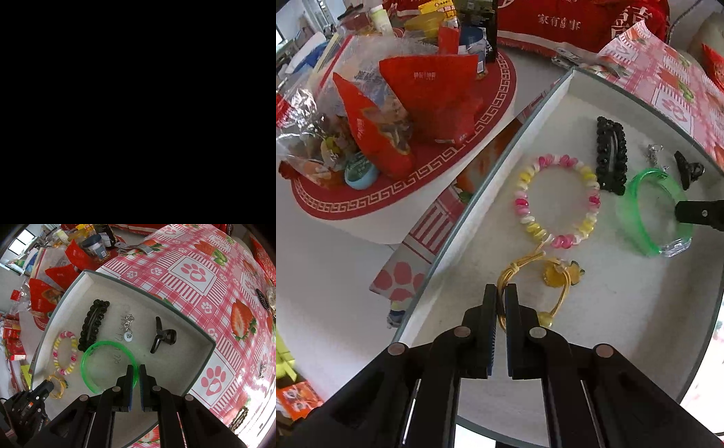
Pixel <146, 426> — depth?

10.5 centimeters

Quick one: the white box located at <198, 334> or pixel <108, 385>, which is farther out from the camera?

pixel <108, 385>

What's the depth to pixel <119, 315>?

13.9 centimeters

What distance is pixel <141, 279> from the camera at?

14.5 centimeters

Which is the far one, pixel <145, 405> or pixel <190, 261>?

pixel <190, 261>

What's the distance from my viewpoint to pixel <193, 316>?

12.8 centimeters

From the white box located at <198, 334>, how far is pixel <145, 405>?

8.9 centimeters

